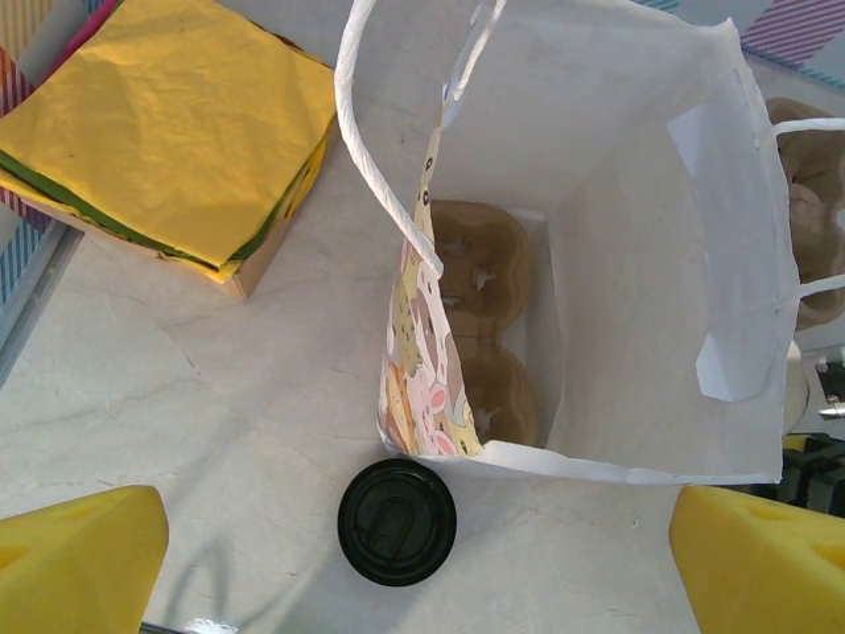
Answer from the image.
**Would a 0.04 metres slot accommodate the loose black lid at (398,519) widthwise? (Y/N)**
N.

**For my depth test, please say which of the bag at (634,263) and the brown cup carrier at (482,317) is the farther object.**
The brown cup carrier.

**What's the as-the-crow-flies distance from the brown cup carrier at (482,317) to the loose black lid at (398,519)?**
Roughly 0.172 metres.

